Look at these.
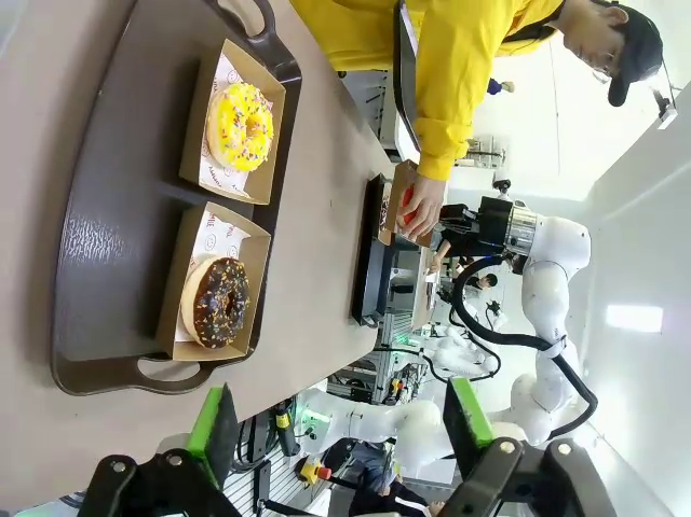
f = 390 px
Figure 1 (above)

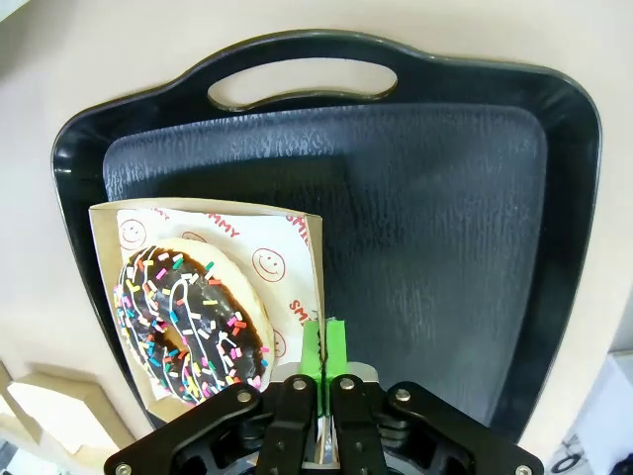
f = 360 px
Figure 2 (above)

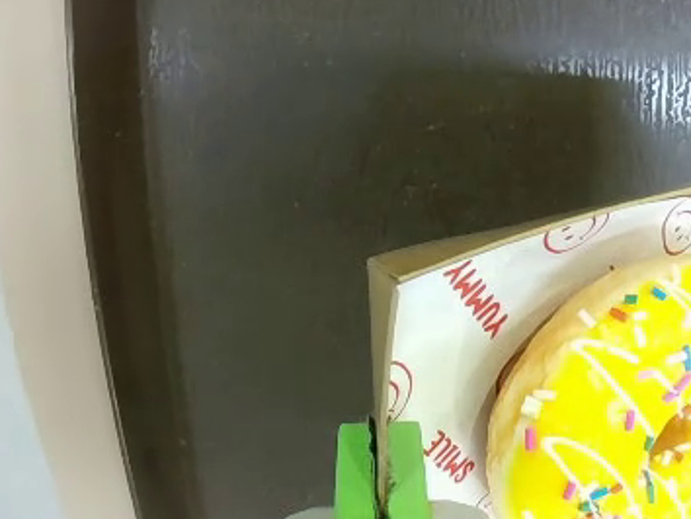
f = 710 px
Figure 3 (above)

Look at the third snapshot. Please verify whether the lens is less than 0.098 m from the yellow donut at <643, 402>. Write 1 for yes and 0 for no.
0
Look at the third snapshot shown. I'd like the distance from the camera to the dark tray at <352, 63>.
0.257 m
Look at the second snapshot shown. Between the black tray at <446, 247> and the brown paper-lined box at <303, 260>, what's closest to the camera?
The brown paper-lined box
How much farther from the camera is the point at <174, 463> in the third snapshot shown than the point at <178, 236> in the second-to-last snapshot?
0.180 m
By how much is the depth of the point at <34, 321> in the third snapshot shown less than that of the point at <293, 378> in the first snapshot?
0.314 m
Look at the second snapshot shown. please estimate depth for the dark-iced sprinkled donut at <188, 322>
0.146 m
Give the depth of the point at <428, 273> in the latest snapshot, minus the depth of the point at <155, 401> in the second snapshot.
-0.059 m
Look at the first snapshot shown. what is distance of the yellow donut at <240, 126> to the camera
0.348 m
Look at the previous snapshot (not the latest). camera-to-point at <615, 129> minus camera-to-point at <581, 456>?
-1.494 m
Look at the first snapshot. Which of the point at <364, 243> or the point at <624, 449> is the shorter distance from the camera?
The point at <364, 243>
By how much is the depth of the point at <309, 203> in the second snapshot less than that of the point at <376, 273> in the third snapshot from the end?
0.883 m
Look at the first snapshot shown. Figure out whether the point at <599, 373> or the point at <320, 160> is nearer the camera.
The point at <320, 160>
